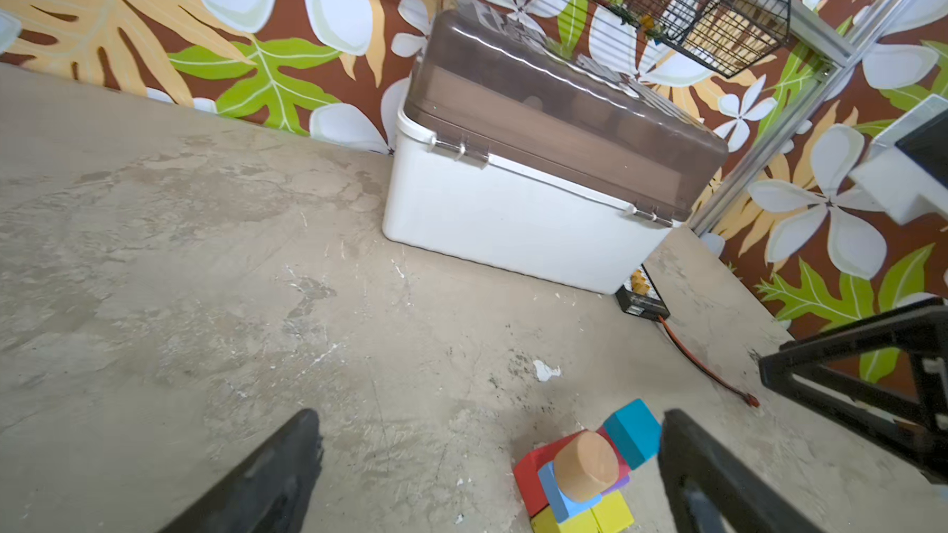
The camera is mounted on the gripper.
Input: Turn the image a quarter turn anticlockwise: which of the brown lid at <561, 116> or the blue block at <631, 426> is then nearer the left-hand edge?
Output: the brown lid
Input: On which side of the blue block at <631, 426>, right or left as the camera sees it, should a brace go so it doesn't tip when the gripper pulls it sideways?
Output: left
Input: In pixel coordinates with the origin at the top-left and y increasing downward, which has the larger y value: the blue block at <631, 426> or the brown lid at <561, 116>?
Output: the blue block
